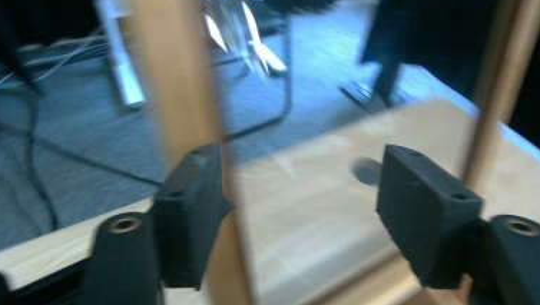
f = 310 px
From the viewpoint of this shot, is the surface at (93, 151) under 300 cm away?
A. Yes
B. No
A
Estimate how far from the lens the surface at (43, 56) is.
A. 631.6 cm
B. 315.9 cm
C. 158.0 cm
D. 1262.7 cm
C
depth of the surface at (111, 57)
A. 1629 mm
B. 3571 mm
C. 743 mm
A
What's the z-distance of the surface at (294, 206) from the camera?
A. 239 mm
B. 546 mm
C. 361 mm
C
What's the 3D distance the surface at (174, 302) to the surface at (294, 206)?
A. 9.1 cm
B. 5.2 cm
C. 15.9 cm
C
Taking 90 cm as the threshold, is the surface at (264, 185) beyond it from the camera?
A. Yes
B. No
B
